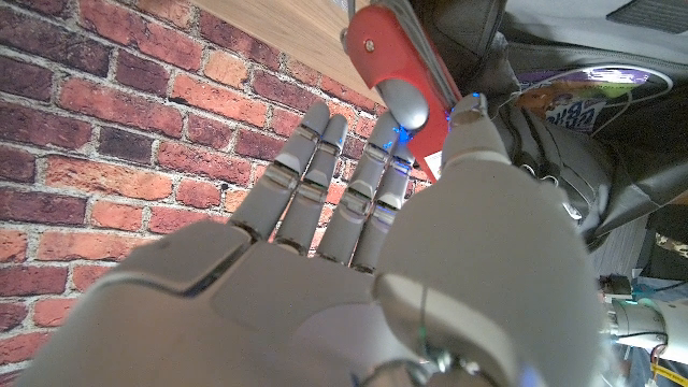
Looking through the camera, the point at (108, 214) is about 503 millimeters away.
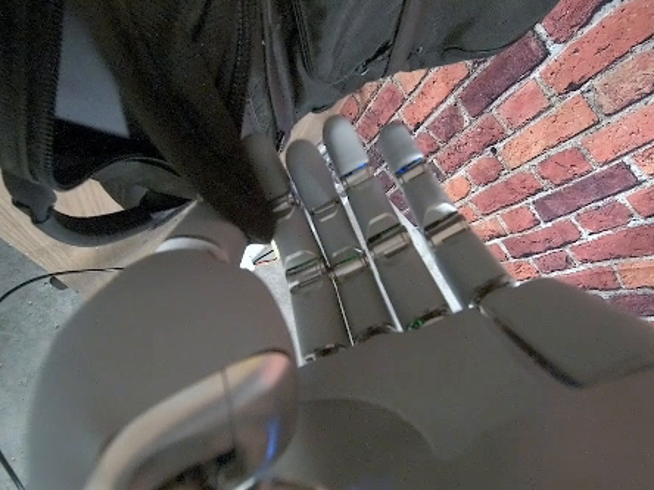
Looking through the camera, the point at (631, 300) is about 703 millimeters away.
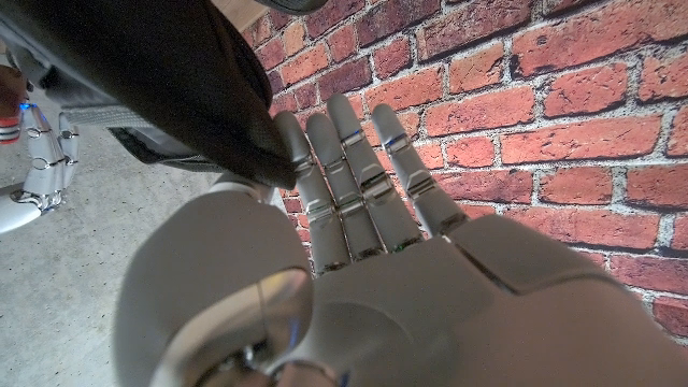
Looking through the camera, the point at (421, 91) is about 500 millimeters away.
